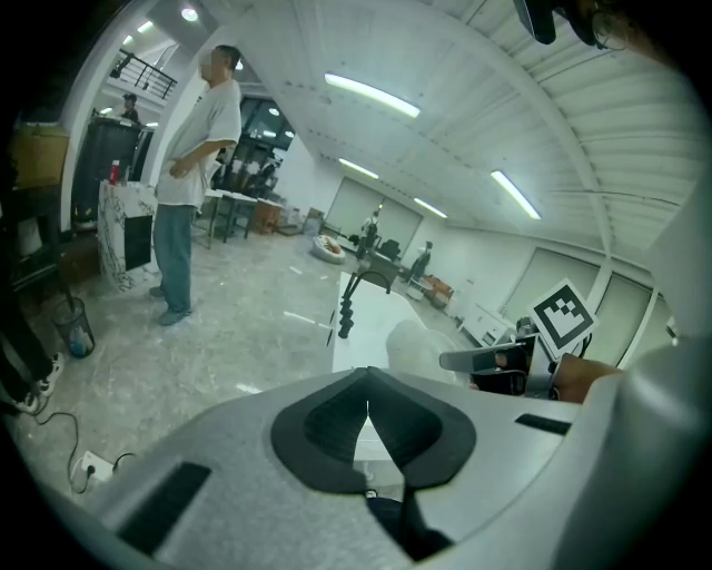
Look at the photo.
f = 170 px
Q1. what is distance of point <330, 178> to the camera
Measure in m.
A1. 4.90

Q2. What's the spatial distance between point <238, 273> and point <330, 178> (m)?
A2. 4.61

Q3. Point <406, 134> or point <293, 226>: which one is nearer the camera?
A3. point <406, 134>

